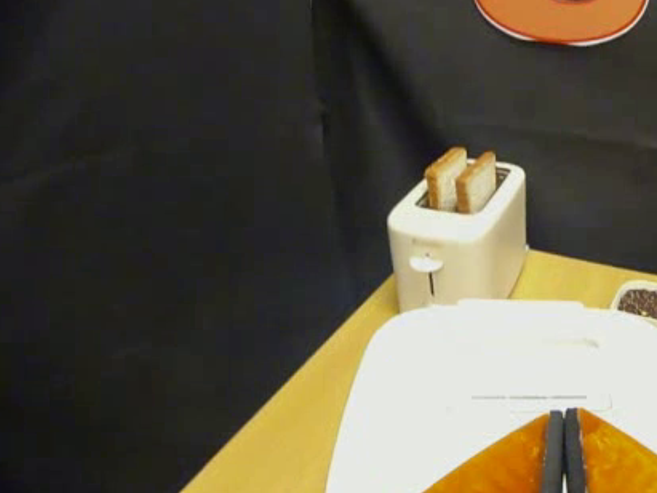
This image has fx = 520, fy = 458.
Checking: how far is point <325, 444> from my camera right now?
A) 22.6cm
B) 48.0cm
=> B
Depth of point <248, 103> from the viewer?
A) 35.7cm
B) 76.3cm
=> B
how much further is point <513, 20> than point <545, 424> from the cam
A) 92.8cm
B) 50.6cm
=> B
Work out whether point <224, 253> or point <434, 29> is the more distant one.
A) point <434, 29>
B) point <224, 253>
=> B
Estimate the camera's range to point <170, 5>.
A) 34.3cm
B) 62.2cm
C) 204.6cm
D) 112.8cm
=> B
